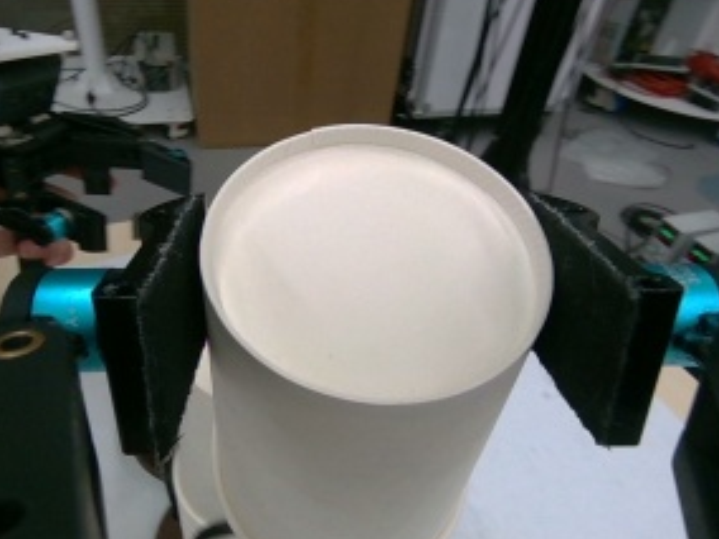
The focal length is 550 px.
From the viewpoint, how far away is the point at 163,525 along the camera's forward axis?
33.1 centimetres

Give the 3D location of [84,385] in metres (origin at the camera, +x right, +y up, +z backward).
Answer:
(-0.214, -0.091, -0.412)

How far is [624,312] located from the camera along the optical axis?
7.8 centimetres

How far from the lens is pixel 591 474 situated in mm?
418

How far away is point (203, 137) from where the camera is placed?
1902mm

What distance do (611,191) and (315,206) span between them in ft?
7.62

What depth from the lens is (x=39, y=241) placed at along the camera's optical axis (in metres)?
0.27

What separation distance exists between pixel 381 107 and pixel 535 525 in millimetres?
1824

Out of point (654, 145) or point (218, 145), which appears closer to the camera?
point (218, 145)

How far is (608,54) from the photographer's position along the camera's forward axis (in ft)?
9.03

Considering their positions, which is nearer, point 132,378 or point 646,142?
point 132,378

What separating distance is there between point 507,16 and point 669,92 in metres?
1.23

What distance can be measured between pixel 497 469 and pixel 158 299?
1.259ft

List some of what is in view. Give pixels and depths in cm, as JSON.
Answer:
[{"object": "cup", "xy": [370, 342], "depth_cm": 8.6}]

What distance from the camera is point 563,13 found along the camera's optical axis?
1.25 metres

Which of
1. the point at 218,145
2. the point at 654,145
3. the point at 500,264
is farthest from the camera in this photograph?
the point at 654,145

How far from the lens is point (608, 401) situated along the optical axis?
83 mm

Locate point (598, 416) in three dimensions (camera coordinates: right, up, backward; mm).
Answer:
(36, -22, -86)
